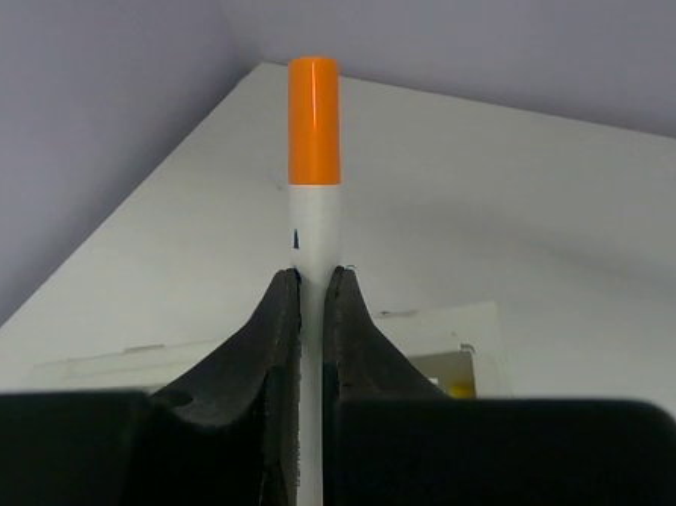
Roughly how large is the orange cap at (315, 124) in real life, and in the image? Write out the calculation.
True size: about 3.0 cm
Opposite edges: (315, 58), (315, 184)
Size in the image = 184 - 58 = 126 px
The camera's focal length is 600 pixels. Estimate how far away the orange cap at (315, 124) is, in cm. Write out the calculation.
Depth = focal length * true size / size in the image = 600 * 3.0 / 126 = 14.3 cm
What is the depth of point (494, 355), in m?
0.193
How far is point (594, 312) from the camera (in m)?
0.329
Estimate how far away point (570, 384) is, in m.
0.306
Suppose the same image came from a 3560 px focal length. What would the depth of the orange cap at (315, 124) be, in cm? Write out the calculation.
Depth = focal length * true size / size in the image = 3560 * 3.0 / 126 = 84.8 cm
